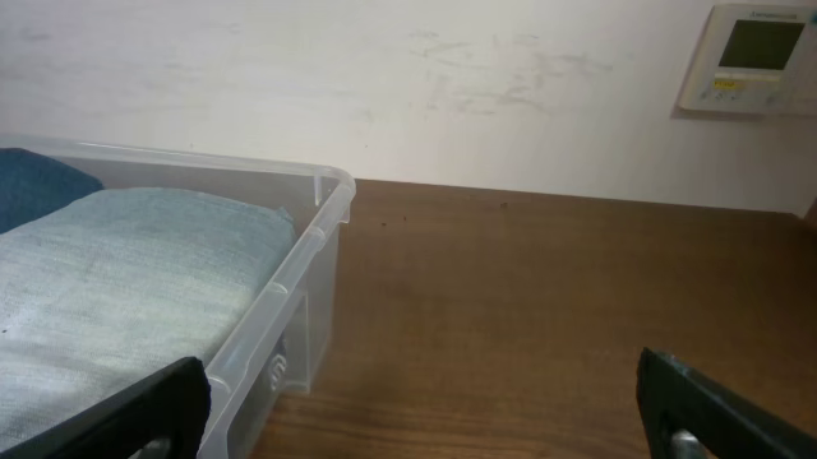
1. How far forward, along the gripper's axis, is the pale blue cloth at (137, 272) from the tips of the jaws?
11.5 cm
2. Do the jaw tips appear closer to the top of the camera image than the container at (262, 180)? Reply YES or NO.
NO
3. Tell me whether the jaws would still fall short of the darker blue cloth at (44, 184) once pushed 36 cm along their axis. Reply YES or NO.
NO
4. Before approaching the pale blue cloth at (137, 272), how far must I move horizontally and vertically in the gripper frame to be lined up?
14.2 cm left, 4.0 cm down
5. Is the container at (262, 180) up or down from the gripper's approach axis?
down
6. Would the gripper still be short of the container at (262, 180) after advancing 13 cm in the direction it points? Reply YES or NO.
YES
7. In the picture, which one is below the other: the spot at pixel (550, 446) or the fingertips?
the spot at pixel (550, 446)
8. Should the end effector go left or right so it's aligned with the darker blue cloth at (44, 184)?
left
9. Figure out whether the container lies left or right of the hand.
left
